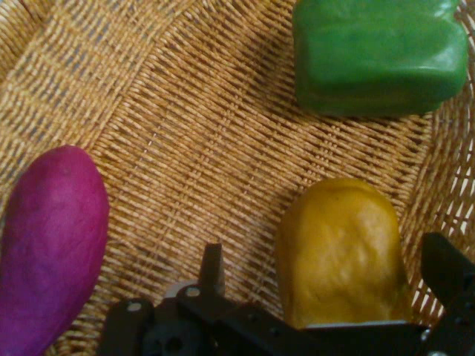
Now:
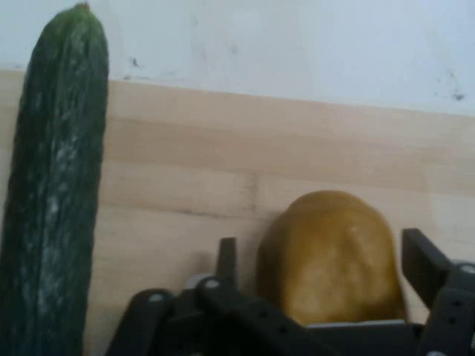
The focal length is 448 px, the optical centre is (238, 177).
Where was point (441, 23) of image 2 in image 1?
out of view
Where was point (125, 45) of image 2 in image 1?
out of view
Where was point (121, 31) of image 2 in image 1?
out of view
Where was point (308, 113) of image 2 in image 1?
out of view
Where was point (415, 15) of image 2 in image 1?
out of view
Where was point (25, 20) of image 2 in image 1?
out of view
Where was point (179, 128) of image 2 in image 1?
out of view
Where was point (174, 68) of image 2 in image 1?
out of view
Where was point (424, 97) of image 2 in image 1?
out of view
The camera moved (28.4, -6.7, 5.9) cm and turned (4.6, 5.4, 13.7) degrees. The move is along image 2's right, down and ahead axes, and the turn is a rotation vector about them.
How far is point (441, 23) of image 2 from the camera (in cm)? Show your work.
In image 1: out of view, so can't triangulate
Depth ≈ 28.4 cm
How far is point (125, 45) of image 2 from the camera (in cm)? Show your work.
In image 1: out of view, so can't triangulate
Depth ≈ 27.3 cm
